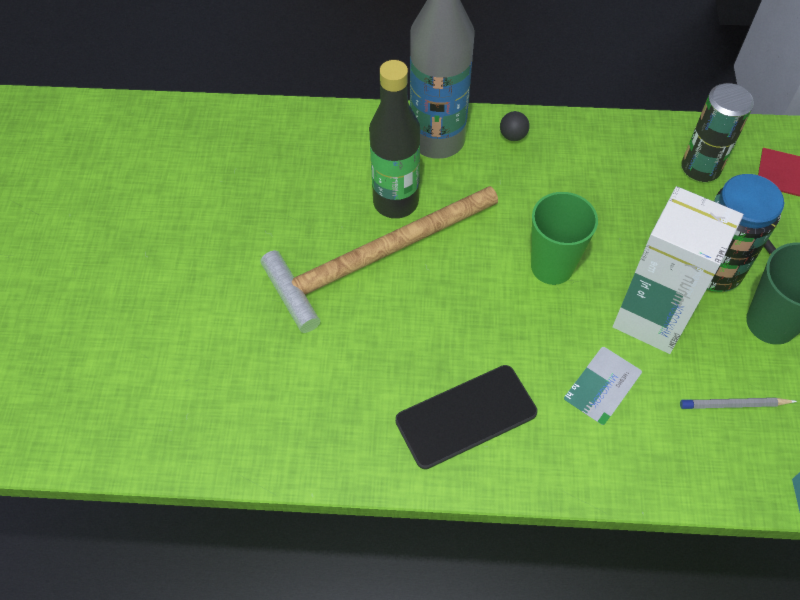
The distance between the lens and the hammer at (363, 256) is 108 centimeters.
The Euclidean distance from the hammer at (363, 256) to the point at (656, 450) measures 41 centimeters.
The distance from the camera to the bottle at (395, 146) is 102 centimeters.
